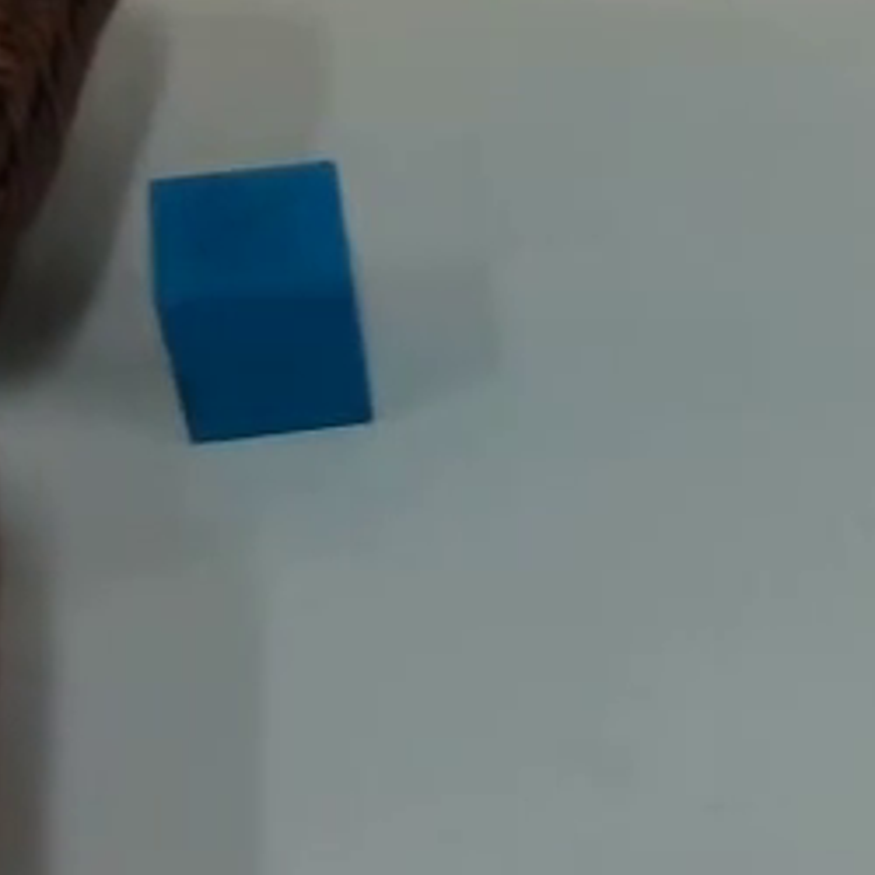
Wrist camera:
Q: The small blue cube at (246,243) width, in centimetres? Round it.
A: 5 centimetres
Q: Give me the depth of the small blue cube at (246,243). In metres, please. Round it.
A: 0.54 metres
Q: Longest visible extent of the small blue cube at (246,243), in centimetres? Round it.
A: 7 centimetres
